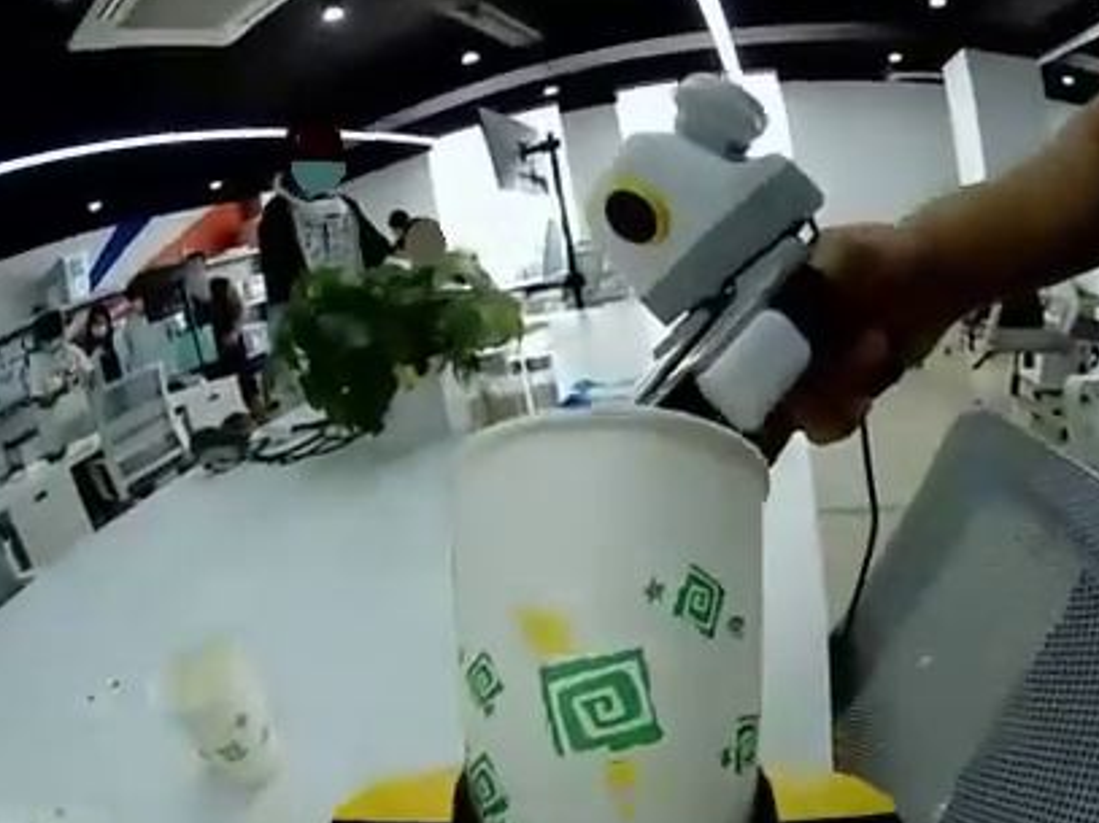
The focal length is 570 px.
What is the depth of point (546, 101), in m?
4.92
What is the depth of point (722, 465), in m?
0.10
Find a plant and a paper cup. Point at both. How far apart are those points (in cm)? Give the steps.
Plant: pixel (360, 338), depth ≈ 67.2 cm
Paper cup: pixel (606, 522), depth ≈ 9.1 cm
Difference across the image ≈ 38.2 cm
Depth difference = 67.2 − 9.1 = 58.1 cm
Straight-line distance = √(difference across the image² + depth difference²) = √(38.2² + 58.1²) = 69.5 cm
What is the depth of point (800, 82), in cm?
424.2
